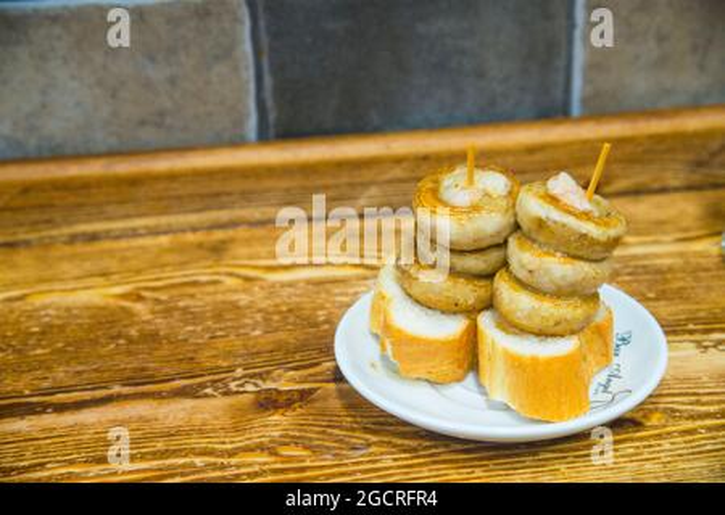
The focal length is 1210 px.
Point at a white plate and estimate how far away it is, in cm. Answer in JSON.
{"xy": [493, 414], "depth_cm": 56.3}
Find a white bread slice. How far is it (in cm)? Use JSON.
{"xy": [542, 366], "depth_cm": 55.3}
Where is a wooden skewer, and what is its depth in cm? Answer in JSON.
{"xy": [598, 169], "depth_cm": 55.5}
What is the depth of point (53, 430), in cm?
57.4
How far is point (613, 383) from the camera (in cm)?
57.6
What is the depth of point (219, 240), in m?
0.776
